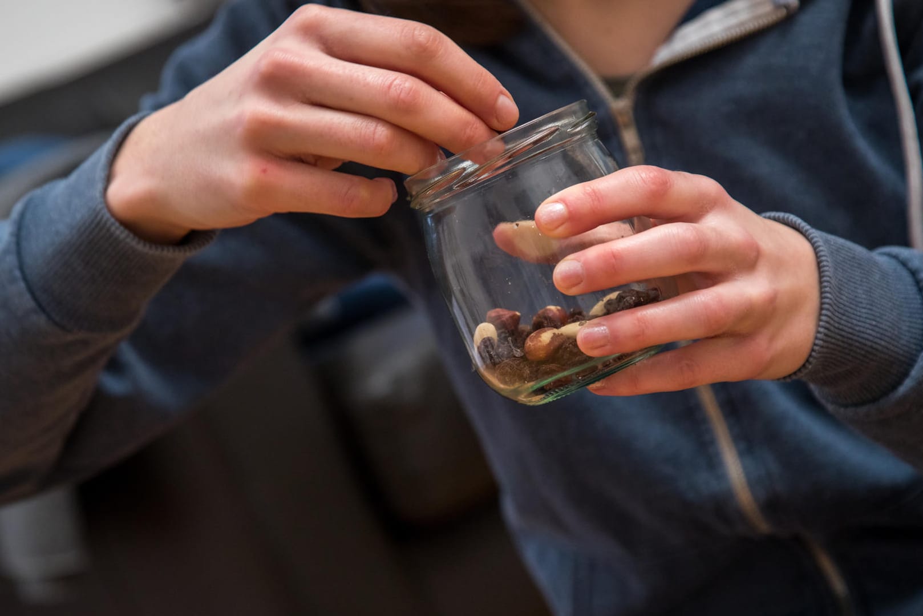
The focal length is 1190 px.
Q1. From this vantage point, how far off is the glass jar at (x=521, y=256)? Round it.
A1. Depth: 43cm.

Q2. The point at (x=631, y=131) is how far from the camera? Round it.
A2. 56cm.

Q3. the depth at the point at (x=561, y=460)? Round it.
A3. About 61cm from the camera.

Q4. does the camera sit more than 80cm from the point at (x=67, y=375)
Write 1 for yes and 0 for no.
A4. 0

